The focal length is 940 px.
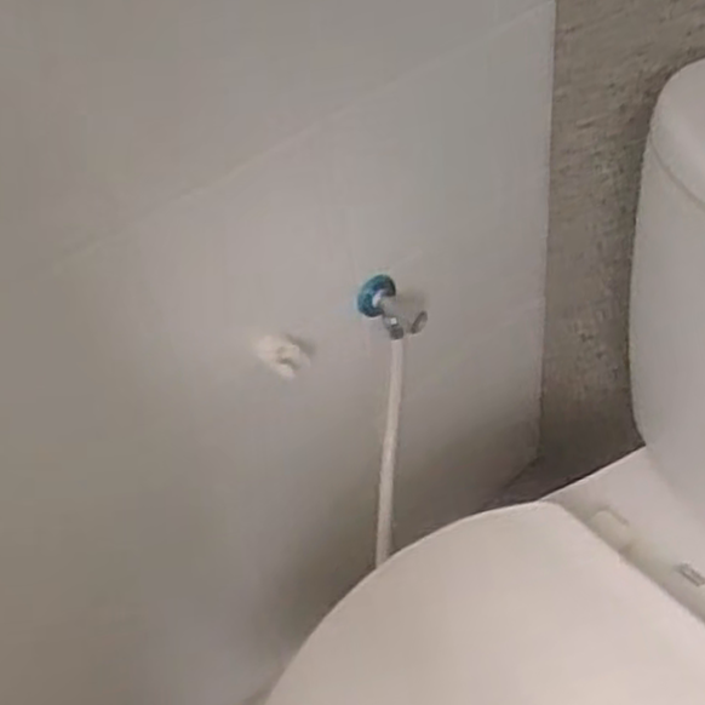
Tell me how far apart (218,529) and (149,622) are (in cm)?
10.7

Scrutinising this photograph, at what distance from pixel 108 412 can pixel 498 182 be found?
0.456m

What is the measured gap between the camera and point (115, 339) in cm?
83.8

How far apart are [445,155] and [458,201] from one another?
6.2cm

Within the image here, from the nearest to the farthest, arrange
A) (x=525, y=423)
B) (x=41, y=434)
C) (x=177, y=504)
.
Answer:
(x=41, y=434) < (x=177, y=504) < (x=525, y=423)

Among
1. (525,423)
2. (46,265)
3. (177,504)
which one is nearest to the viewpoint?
(46,265)

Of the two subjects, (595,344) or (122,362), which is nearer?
(122,362)

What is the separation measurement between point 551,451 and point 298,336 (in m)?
0.522

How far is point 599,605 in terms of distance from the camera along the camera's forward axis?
0.797 metres

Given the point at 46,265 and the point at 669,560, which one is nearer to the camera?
the point at 46,265

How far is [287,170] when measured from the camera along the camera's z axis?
32.88 inches

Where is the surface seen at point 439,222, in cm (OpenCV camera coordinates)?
(9.0, -13.6, 97.4)

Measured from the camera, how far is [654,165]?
747mm

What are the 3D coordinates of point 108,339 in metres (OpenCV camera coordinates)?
(-0.213, -0.012, 0.832)

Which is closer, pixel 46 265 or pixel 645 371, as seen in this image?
pixel 46 265

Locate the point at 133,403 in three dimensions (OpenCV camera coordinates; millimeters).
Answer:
(-201, 47, 882)

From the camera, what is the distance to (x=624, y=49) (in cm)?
88.2

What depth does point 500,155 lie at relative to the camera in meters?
0.971

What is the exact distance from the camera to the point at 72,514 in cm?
86.8

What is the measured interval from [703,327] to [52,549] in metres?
0.617

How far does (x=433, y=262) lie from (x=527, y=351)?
269 mm

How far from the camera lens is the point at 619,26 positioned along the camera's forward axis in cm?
87.9

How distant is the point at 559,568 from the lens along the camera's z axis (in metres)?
0.820
